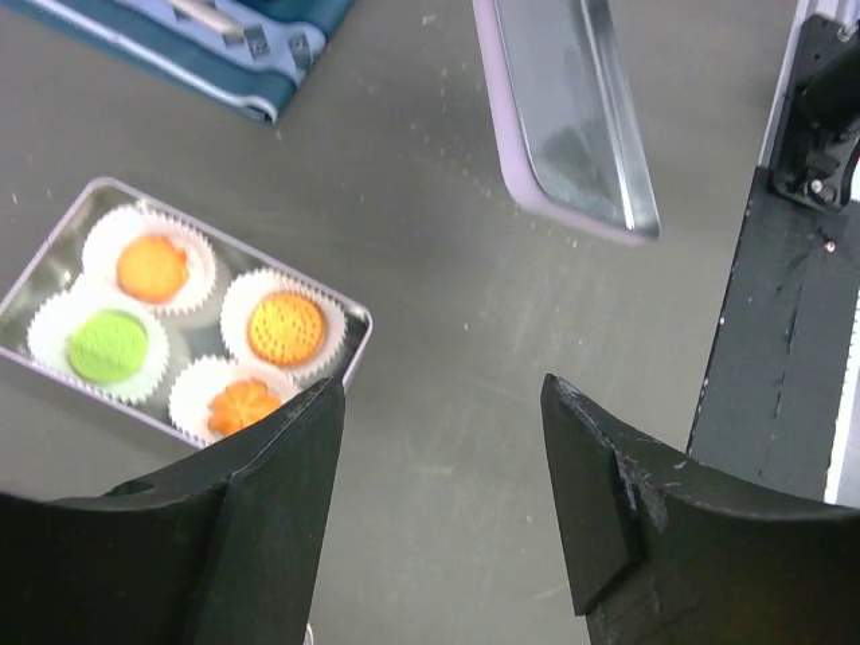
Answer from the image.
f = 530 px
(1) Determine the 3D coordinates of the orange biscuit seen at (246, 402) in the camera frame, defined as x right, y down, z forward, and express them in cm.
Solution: (-12.1, 5.0, 33.3)
